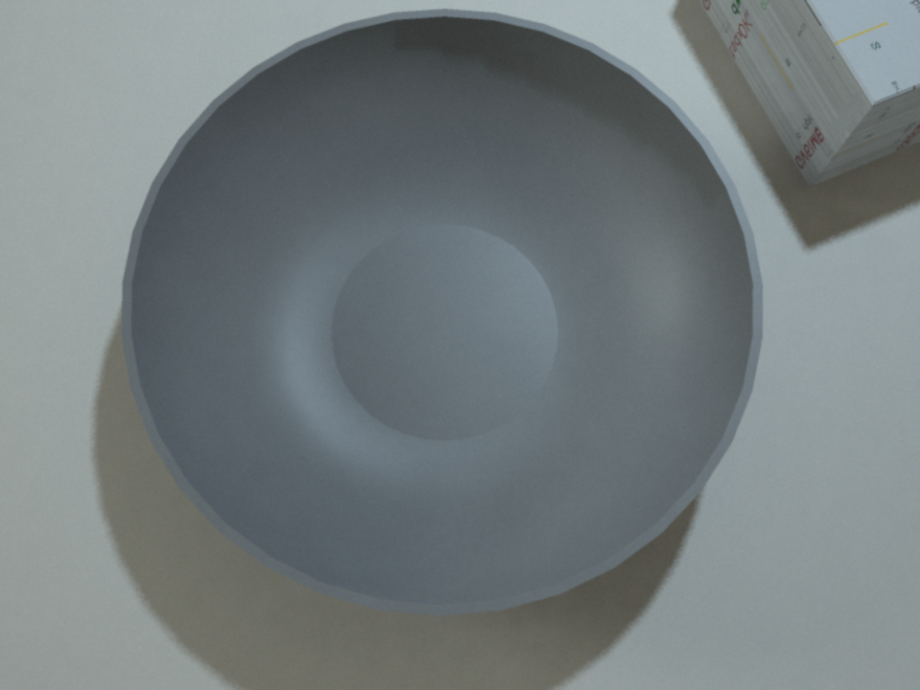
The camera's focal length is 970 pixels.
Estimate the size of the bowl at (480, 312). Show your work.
True span: about 19.5 cm
Endpoints: (122, 312), (762, 312)
Span in pixels = 762 - 122 = 640 px
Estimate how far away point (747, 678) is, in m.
0.313
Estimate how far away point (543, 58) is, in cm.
33.3
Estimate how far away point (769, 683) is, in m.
0.312
